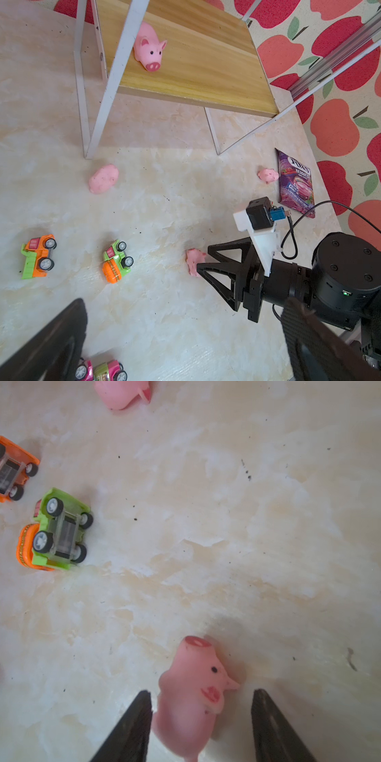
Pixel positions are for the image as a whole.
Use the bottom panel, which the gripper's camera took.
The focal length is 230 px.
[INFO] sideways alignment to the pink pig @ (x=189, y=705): Left 0.003 meters.
